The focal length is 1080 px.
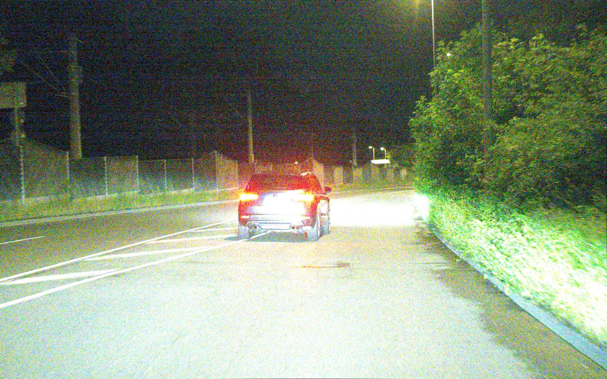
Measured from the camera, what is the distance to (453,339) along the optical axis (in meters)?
10.3

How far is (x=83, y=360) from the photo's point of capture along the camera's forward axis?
8875 mm

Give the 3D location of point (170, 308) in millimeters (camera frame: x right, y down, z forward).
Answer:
(-1498, 1393, 12364)

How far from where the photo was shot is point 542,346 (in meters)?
9.94

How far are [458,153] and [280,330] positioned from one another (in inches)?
712

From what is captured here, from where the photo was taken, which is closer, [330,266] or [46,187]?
[330,266]

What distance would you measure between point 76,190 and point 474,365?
3157 cm

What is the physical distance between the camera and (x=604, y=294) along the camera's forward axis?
29.2 ft

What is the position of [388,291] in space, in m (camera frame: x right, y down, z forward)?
(1.14, 1.39, 14.25)

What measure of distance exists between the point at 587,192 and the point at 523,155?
85.6 inches

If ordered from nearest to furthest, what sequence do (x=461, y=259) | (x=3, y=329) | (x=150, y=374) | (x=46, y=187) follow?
(x=150, y=374) < (x=3, y=329) < (x=461, y=259) < (x=46, y=187)

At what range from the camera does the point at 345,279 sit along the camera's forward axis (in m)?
15.8

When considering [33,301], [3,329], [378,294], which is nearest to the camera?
[3,329]

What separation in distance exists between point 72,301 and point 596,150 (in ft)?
23.2

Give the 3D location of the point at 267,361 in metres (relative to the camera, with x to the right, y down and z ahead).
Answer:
(-0.28, 1.45, 8.98)

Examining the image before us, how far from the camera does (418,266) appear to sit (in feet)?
59.4

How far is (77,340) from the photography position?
1000 cm

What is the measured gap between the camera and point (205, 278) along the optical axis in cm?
1576

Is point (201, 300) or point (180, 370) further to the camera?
point (201, 300)

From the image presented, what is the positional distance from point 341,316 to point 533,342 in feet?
7.87

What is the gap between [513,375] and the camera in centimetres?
858

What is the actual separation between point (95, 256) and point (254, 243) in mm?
4922

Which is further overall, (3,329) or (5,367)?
(3,329)
